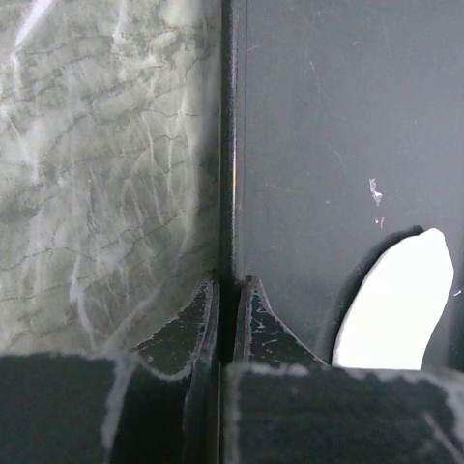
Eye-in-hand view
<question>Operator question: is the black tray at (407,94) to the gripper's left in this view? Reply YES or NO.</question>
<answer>NO</answer>
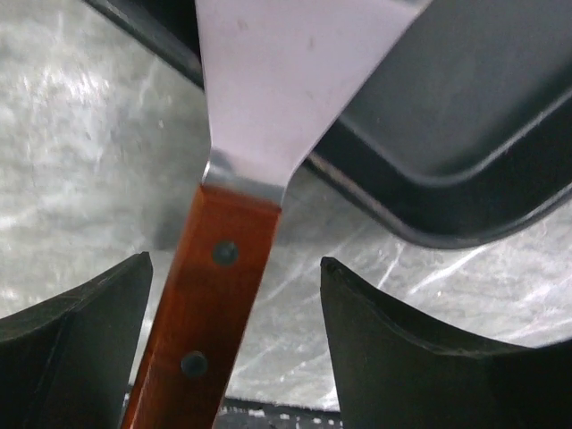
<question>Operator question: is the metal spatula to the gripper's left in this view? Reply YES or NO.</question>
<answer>NO</answer>
